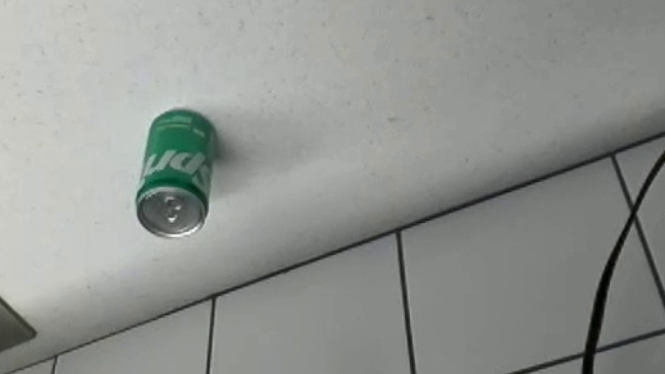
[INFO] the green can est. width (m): 0.052
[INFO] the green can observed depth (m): 0.718
